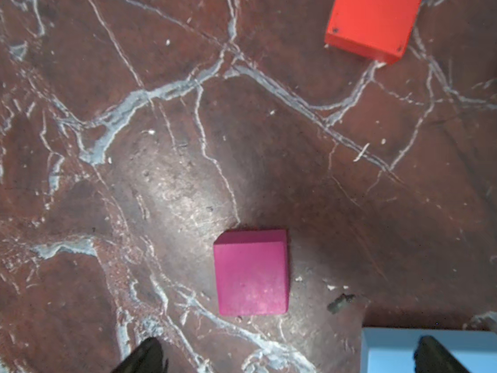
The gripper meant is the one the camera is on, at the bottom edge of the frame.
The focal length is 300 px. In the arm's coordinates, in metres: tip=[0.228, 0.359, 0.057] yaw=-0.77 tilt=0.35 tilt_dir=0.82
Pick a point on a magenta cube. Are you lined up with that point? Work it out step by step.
Magenta cube: pixel (251, 253)
Where the gripper would land: (289, 301)
Offset right in the image ~ -0.016 m
Offset up in the image ~ 0.019 m
Image right, in the arm's axes = (cos(yaw), sin(yaw)) = (cos(-0.77), sin(-0.77)) = (0.718, -0.696)
Image up, in the arm's axes = (-sin(yaw), cos(yaw)) = (0.696, 0.718)
Move = offset right * image right + offset up * image up = -0.016 * (0.718, -0.696) + 0.019 * (0.696, 0.718) = (0.002, 0.025) m
Goal = tip + move = (0.228, 0.359) + (0.002, 0.025) = (0.230, 0.384) m
Distance to move = sqrt(0.002**2 + 0.025**2) = 0.025 m
Lined up (within 0.02 m)? 0.025 >= 0.02, so no
